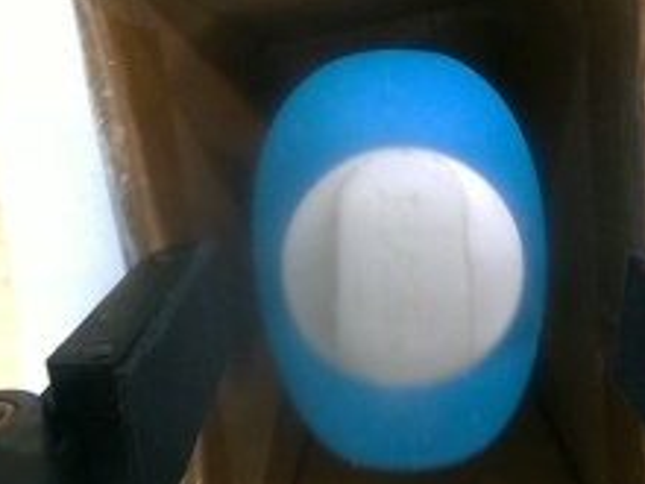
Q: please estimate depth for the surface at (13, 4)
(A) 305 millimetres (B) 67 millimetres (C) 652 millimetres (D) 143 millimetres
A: (A) 305 millimetres
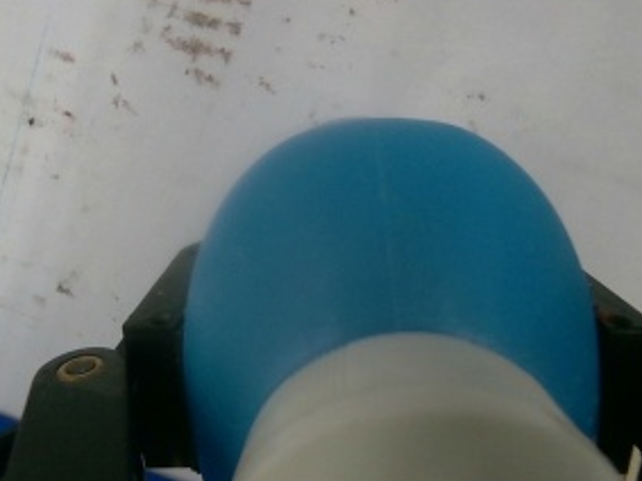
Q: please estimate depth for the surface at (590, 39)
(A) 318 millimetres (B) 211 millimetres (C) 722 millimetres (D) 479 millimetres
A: (B) 211 millimetres
